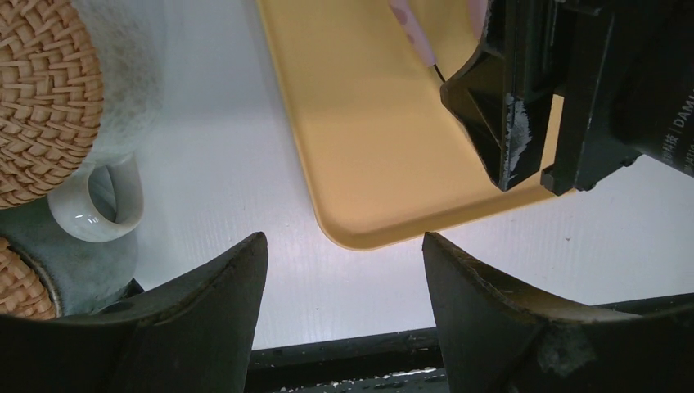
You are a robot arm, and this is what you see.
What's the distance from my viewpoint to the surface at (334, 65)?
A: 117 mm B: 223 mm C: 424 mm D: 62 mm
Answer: B: 223 mm
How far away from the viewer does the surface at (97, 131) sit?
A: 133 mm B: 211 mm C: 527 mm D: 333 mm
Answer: A: 133 mm
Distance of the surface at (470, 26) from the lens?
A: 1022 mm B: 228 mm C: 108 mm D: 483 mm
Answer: B: 228 mm
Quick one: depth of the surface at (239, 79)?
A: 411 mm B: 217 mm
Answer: B: 217 mm
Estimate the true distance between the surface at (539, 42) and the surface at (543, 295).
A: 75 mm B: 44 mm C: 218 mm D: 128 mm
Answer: A: 75 mm
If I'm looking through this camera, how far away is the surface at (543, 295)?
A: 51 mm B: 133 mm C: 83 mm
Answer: C: 83 mm
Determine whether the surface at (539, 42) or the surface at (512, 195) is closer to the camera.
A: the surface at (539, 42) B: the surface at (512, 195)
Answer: A: the surface at (539, 42)
